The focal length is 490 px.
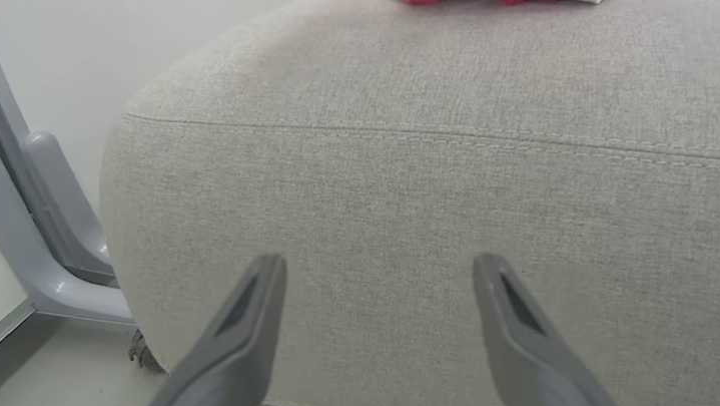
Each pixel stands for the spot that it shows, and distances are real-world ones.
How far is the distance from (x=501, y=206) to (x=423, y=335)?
0.094 m

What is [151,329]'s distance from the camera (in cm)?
39.4

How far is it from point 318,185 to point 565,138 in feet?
0.428

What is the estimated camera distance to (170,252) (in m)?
0.333

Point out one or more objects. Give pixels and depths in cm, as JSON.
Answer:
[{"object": "seat", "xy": [554, 188], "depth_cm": 22.9}]

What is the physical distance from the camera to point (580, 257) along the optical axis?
228 mm

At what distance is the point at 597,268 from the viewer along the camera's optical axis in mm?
226

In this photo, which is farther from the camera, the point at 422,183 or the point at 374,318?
the point at 374,318

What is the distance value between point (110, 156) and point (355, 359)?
8.69 inches

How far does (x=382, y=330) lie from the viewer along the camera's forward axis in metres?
0.292

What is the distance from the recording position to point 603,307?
0.232 metres

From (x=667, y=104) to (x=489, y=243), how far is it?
0.108m

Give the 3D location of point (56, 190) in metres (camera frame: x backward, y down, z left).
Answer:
(-0.618, -0.014, 0.369)

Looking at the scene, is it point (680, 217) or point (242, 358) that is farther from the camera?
point (680, 217)

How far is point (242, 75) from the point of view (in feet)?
1.076

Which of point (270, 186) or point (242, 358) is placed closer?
point (242, 358)

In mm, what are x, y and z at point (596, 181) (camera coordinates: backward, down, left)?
(-223, -10, -111)

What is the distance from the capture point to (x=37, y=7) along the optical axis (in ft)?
1.919
